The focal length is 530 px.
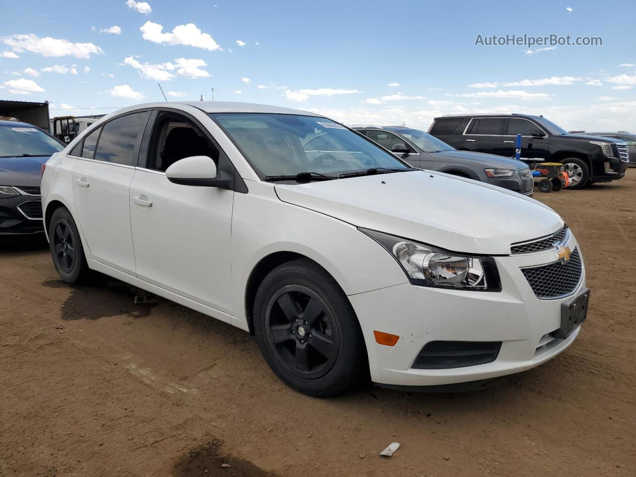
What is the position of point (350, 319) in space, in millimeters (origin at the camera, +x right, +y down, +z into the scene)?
(163, 406, 2641)

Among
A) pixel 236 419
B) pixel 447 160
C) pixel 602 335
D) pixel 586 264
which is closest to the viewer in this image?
pixel 236 419

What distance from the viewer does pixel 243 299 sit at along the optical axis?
10.4 feet

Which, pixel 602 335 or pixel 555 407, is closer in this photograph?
pixel 555 407

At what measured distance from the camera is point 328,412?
2832 millimetres

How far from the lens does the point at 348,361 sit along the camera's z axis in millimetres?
2688

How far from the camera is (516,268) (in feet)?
8.39

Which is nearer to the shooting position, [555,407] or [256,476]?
[256,476]

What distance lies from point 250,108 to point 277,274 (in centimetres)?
162

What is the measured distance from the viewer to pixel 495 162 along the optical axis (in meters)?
9.10

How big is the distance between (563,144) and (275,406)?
1283cm

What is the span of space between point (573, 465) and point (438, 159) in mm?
7249

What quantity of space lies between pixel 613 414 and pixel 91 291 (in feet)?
13.9

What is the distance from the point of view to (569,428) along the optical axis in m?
2.68

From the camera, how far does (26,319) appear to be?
417 centimetres

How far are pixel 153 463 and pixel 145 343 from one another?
144cm

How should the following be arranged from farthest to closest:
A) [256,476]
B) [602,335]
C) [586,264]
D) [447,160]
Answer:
[447,160], [586,264], [602,335], [256,476]

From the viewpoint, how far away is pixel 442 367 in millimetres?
2557

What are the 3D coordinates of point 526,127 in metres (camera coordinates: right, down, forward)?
(5.42, -2.87, 13.71)

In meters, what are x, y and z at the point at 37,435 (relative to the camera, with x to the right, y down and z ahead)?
(-1.39, 0.98, 2.62)

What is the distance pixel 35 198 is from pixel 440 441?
5610mm

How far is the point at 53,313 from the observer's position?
4.29 meters

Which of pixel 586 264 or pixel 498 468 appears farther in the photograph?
pixel 586 264
